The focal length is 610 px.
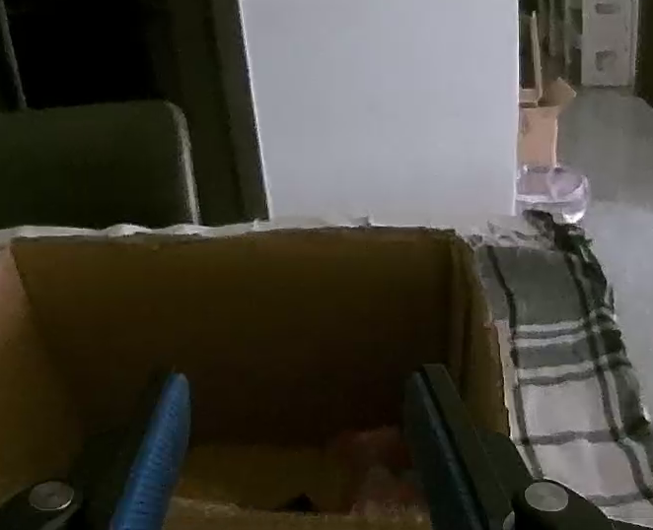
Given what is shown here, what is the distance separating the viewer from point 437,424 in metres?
0.10

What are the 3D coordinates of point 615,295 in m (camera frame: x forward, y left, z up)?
(1.612, -0.827, -0.098)

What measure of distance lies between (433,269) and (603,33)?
3334 mm

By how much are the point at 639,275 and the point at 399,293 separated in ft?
5.46

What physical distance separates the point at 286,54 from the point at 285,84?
0.07m

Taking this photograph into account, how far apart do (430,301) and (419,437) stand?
184 millimetres

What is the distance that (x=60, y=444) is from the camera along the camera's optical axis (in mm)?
332

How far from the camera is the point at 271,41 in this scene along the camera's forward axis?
1.26 meters

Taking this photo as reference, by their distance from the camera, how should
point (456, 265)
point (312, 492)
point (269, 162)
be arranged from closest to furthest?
1. point (456, 265)
2. point (312, 492)
3. point (269, 162)

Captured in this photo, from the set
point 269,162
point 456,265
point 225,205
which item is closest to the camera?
point 456,265

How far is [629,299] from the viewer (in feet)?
5.18

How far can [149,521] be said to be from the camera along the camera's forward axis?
82mm

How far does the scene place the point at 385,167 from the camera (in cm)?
140.2

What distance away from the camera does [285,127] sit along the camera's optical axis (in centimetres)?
136.6

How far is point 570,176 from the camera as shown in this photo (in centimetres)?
168.0

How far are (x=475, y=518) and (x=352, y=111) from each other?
4.308 ft

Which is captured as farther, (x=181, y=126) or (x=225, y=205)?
(x=225, y=205)

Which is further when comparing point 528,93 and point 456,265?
point 528,93

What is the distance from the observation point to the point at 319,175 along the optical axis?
1427 mm

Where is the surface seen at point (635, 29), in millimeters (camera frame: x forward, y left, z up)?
(2896, -1743, 1274)

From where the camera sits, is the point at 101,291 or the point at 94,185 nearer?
the point at 101,291

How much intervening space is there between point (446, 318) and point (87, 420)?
23.3 centimetres

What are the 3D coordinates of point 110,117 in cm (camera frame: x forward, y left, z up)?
(66.6, 25.1, 17.0)
